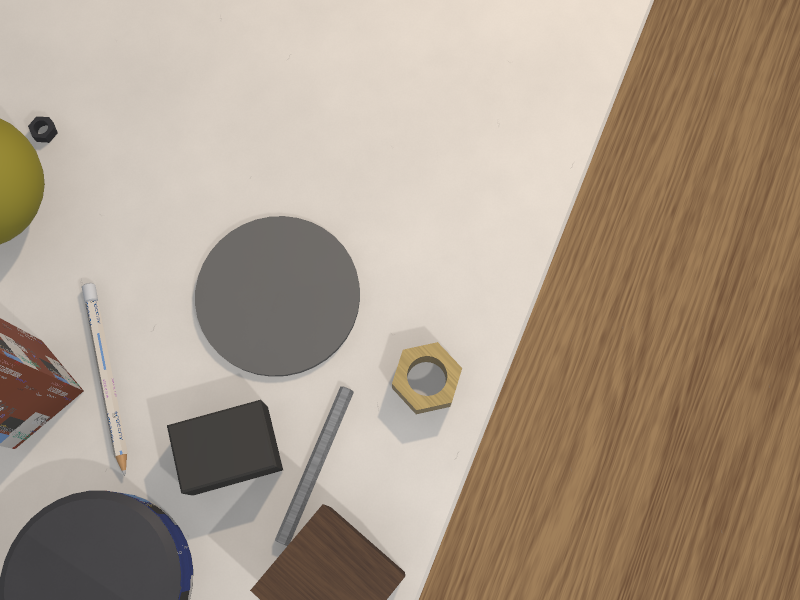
How much is the width of the coaster? Measure in inches.
3.5 in
Give me the depth of the coaster. Measure in inches.
19.1 in
How much is the distance from the pencil near (105,375) to the nut near (38,125)? Measure in inches.
6.0 in
Please tell me the depth of the nut near (38,125) as seen from the camera. Measure in inches.
20.1 in
